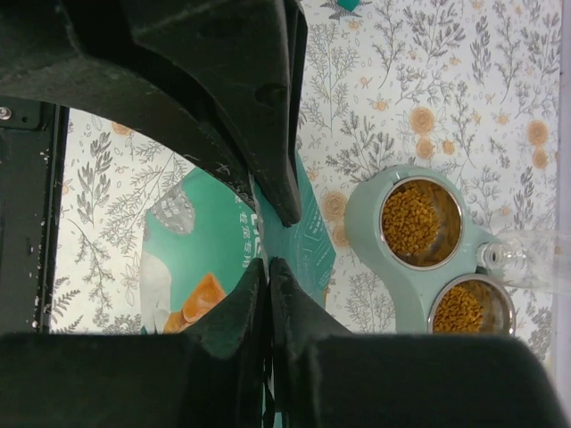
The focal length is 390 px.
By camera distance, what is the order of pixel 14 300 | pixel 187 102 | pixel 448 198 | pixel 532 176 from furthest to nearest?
pixel 532 176
pixel 448 198
pixel 14 300
pixel 187 102

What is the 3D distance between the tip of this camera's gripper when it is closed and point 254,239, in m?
0.049

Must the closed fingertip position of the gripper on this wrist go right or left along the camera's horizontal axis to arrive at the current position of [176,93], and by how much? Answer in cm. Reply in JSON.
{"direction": "left", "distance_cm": 1.9}

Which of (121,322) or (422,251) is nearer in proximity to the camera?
(121,322)

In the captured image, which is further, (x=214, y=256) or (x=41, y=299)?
(x=41, y=299)

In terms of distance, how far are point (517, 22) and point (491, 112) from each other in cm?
15.4

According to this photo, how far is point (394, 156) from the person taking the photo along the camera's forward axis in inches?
21.41

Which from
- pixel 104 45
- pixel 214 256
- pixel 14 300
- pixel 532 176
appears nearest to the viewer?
pixel 104 45

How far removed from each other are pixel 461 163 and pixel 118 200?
1.556ft

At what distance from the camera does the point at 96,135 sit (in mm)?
445

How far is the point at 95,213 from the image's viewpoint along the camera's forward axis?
0.441 m

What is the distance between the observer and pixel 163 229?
10.15 inches

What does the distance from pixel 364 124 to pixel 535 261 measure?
0.868 feet

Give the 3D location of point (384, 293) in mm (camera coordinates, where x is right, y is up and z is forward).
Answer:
(135, -109, 532)

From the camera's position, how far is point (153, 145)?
0.461m

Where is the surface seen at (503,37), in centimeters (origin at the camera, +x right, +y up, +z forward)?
(33.3, 27.1, 60.1)

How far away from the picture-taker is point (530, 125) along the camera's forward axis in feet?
1.992

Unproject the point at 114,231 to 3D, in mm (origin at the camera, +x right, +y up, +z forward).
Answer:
(-201, -21, 445)

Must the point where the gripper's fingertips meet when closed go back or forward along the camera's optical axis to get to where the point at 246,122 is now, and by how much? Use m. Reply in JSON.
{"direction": "back", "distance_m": 0.045}

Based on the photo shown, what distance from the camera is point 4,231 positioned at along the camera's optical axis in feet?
1.356

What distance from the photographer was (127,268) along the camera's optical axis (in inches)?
17.62

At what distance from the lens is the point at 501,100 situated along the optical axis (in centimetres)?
59.5

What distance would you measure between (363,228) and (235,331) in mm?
428

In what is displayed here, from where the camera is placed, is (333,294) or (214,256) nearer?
(214,256)

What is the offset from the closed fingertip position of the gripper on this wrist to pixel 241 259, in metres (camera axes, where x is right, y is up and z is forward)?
(-0.017, -0.004, 0.056)

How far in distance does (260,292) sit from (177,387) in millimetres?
76

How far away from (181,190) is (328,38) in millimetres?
387
